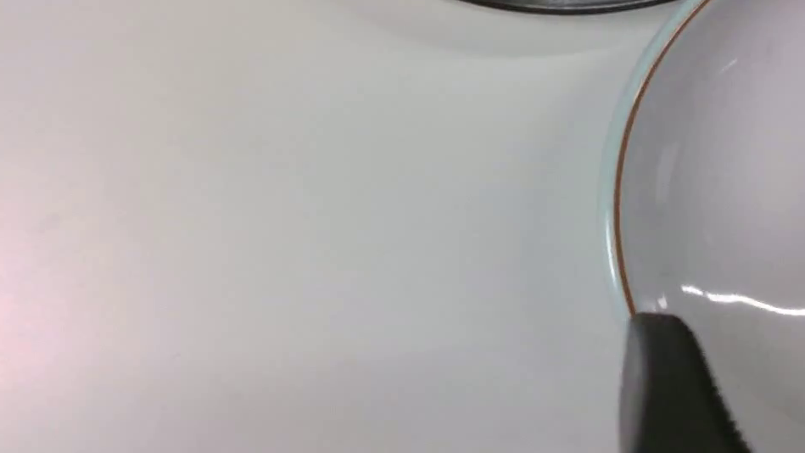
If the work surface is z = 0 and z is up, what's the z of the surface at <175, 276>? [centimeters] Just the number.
0.0
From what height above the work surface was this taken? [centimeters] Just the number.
19.7
